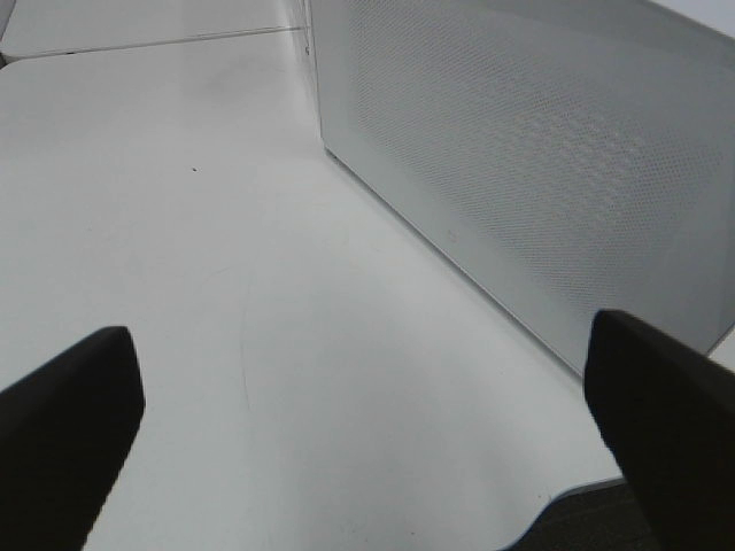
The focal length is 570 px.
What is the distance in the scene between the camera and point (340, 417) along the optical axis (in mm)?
389

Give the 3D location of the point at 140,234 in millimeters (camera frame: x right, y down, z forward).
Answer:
(-197, -14, 499)

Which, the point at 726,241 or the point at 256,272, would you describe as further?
the point at 256,272

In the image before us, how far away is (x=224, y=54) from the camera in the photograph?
0.688 m

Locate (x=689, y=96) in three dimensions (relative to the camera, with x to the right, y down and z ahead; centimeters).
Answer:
(12.9, -6.1, 22.8)

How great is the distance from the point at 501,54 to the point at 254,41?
0.480 metres

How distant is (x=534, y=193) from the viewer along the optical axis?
33.2 cm

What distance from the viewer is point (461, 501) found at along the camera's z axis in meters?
0.354

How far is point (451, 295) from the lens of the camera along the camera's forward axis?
1.490ft

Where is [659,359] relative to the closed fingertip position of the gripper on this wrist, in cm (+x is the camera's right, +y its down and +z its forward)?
(5.0, -1.3, -2.3)

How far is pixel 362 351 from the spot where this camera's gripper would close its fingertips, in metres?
0.303

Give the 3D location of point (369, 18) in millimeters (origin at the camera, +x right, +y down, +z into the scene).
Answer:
(3, -159, 390)

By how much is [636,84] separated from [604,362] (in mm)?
172

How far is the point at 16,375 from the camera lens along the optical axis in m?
0.412

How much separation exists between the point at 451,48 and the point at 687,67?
5.53 inches

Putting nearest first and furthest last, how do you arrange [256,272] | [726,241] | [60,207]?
[726,241] < [256,272] < [60,207]

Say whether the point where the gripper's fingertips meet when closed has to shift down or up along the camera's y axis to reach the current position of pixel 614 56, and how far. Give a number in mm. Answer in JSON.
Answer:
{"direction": "up", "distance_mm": 115}

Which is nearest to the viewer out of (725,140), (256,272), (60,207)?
(725,140)

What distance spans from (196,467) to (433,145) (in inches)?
10.46

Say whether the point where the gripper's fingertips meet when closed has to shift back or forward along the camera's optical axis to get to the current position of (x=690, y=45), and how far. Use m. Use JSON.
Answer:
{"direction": "forward", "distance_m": 0.097}

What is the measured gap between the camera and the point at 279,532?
0.343m

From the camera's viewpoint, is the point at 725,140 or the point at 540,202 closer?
the point at 725,140

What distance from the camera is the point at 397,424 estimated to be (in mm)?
385

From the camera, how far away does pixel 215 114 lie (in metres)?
0.611

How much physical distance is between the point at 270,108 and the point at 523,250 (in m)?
0.357

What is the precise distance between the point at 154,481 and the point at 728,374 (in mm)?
356

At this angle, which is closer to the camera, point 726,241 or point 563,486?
point 726,241
